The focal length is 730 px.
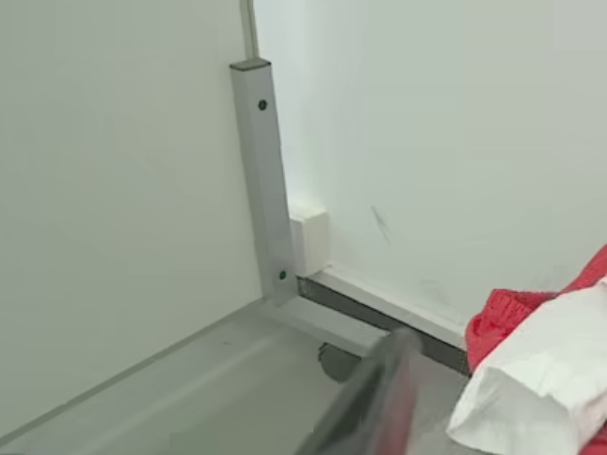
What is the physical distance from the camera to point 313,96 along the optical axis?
997mm

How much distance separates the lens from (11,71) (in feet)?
2.56

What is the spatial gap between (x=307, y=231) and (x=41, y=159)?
0.36m

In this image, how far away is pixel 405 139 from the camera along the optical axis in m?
0.90

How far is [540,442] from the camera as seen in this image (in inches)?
11.69

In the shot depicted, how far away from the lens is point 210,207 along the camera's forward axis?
96.5 centimetres

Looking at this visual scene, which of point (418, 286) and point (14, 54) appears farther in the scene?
point (418, 286)

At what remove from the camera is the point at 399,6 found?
0.85 metres

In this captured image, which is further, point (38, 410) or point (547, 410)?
point (38, 410)

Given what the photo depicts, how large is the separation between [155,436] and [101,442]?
0.195 ft

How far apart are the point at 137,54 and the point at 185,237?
20.9cm

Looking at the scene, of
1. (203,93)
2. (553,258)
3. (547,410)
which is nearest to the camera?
(547,410)

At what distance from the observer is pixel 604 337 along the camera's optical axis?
0.980 ft

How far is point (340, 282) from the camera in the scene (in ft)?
3.48

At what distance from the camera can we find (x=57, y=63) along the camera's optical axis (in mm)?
805

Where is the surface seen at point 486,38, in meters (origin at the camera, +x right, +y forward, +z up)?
(0.186, 0.769, 0.199)

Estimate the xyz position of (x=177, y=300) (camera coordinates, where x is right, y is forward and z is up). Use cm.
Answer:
(-14.4, 96.6, -9.0)

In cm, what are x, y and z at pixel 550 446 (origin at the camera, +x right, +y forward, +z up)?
(10.1, 29.1, -9.3)

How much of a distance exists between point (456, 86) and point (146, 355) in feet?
1.59

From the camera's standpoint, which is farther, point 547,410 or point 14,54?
point 14,54

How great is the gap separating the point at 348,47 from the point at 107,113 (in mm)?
273

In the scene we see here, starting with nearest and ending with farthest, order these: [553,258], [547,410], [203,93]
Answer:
[547,410] → [553,258] → [203,93]

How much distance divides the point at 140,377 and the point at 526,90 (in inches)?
23.18
